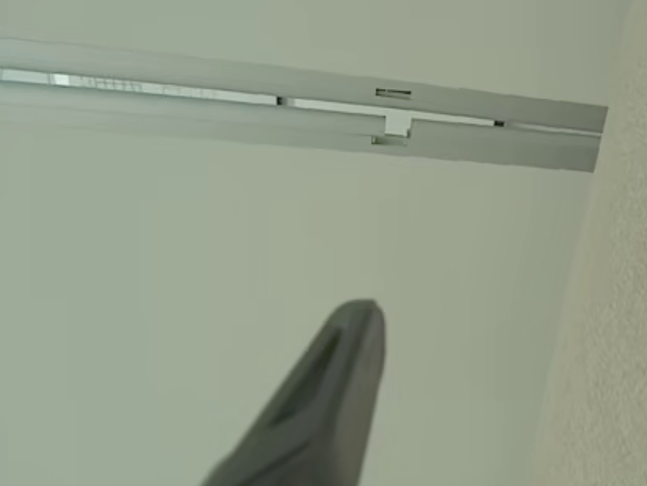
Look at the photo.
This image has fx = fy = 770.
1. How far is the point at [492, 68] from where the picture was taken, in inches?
30.1
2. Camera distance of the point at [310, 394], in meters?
0.094
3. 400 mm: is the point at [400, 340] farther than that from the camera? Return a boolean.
true
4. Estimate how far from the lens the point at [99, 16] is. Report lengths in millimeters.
785
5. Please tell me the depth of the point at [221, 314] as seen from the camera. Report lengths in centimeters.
92.4
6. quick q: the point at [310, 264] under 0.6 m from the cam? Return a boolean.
false
